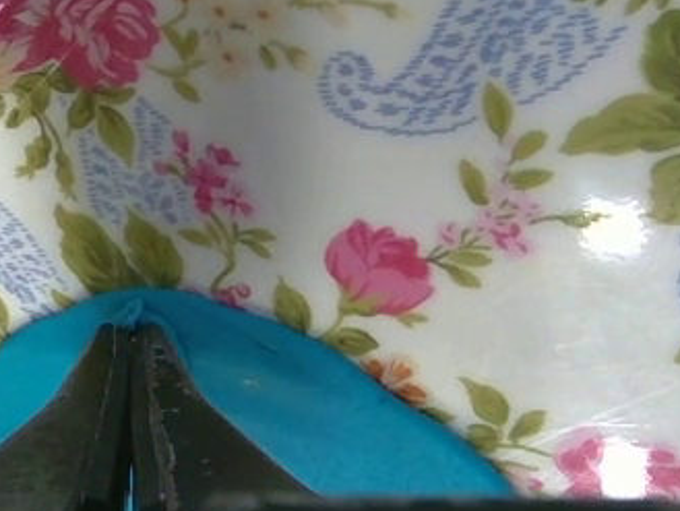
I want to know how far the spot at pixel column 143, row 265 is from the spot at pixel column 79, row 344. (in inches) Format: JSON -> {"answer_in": 0.8}
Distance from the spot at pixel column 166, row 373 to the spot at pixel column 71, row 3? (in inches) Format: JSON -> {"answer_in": 2.1}
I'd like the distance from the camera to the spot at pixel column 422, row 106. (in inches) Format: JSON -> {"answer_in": 4.8}
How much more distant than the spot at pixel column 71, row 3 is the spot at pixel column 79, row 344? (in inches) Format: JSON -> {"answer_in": 1.3}
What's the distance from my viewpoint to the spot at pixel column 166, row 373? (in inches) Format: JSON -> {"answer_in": 4.5}
